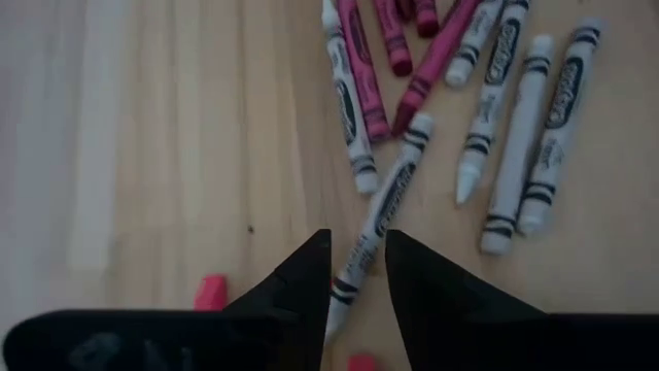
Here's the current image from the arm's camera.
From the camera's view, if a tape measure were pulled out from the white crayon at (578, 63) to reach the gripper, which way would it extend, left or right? left
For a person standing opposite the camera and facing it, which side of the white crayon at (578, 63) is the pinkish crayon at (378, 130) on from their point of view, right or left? right
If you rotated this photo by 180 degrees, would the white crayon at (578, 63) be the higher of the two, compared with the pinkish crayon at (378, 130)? no
